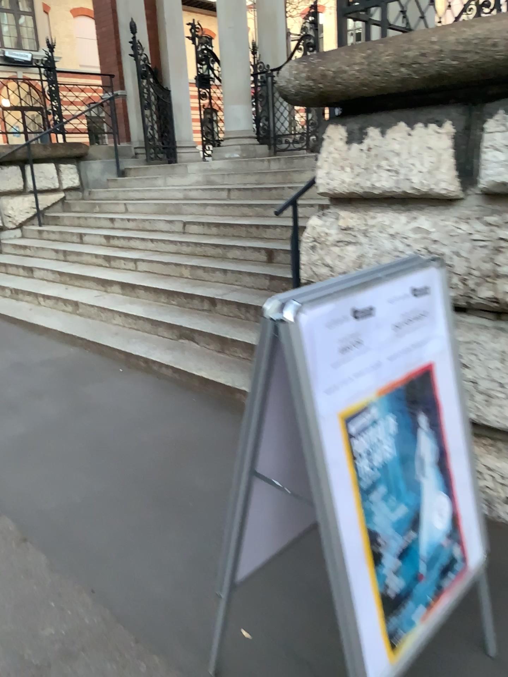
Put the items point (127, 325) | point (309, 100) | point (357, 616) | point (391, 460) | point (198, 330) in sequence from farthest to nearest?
point (127, 325) → point (198, 330) → point (309, 100) → point (391, 460) → point (357, 616)

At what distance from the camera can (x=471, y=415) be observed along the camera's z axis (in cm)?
222

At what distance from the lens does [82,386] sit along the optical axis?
3648 mm

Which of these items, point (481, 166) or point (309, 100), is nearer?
point (481, 166)

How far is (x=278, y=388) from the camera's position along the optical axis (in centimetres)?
118

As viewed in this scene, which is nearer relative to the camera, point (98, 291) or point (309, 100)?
point (309, 100)

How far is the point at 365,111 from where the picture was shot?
7.83ft

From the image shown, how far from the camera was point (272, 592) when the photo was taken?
190 cm

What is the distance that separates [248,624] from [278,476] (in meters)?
0.74

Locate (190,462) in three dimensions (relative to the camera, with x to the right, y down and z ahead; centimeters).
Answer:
(-30, 64, 273)

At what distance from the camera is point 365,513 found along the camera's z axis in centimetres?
129

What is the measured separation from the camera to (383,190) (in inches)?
91.1

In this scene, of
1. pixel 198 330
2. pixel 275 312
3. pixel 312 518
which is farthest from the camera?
pixel 198 330

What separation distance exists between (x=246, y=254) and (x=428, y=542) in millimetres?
3432

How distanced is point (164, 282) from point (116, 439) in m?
1.99

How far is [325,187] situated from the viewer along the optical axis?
2494 mm

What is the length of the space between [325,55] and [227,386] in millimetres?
1876

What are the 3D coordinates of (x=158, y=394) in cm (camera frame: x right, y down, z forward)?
(-58, 39, 349)

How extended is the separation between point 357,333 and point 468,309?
45.9 inches

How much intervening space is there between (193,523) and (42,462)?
934mm

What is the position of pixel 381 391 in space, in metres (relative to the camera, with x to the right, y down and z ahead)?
(0.28, 0.13, 1.22)

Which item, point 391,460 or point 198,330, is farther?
point 198,330

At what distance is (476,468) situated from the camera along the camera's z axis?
225 cm
